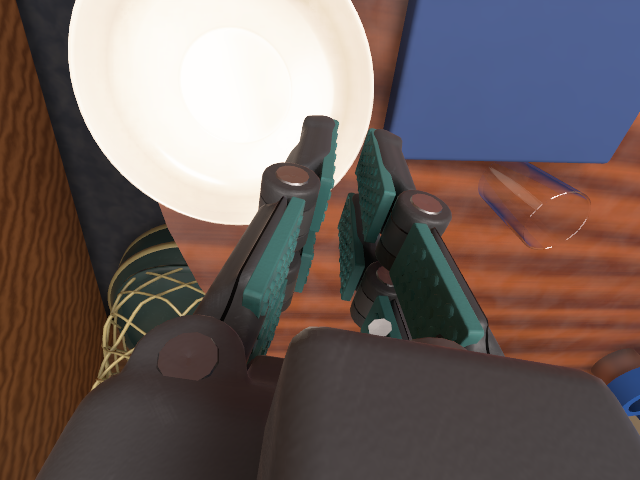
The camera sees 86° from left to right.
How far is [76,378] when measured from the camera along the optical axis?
1.102 meters

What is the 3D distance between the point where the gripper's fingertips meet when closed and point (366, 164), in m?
0.018

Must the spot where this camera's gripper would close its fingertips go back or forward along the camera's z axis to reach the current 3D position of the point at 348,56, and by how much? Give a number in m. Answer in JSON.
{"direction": "forward", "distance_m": 0.126}

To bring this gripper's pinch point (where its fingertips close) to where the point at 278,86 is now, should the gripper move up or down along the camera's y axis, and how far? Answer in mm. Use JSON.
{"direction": "up", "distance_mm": 116}

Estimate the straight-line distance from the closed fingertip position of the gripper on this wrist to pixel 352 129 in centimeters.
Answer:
17.2

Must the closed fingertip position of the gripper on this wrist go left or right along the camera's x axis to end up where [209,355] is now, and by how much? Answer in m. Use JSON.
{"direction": "left", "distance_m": 0.023}

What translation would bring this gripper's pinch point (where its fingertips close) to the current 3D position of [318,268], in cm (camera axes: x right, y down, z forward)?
(-0.9, 5.1, 29.9)

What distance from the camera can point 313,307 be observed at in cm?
47.6

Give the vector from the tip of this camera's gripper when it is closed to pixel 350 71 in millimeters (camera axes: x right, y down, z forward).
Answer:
(17, -117, 134)

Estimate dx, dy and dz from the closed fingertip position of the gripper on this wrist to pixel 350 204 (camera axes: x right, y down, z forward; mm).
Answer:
(6, 0, 10)

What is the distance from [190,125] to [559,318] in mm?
644

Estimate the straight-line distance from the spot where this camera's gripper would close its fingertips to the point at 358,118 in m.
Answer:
0.169

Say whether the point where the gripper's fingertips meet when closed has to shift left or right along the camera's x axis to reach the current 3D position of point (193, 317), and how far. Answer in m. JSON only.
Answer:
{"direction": "left", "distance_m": 0.027}

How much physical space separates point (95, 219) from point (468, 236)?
1163mm

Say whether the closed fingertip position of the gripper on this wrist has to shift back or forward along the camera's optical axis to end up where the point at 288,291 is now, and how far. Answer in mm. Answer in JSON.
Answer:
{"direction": "back", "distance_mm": 21}

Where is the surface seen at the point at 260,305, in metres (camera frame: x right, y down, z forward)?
(-0.011, 0.012, 0.063)

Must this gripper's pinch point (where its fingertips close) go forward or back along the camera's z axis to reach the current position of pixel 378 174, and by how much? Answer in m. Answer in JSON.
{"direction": "back", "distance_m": 0.027}

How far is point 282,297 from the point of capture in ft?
0.335

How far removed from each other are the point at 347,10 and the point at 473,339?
0.237 metres

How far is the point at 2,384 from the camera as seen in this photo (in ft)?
2.476
